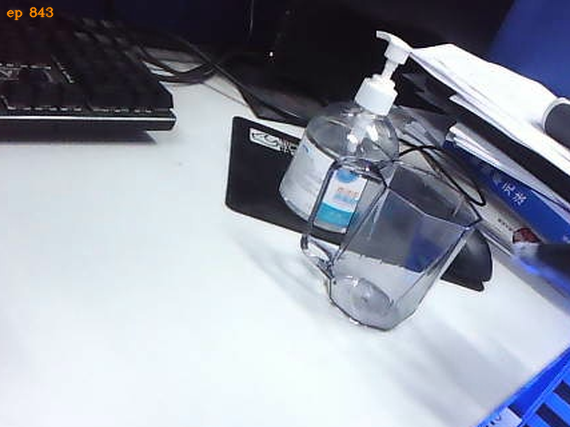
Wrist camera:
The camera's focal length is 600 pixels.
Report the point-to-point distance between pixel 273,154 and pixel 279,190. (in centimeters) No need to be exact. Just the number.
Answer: 8
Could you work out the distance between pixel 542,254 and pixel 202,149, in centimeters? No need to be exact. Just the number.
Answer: 32
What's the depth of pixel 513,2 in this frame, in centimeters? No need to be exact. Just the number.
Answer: 80
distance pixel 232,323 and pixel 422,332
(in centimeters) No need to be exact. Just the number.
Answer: 16
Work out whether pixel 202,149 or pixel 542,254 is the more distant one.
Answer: pixel 202,149
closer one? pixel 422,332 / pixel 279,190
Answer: pixel 422,332
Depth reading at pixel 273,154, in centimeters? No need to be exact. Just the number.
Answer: 62
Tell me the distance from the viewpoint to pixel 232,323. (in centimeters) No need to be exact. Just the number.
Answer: 38
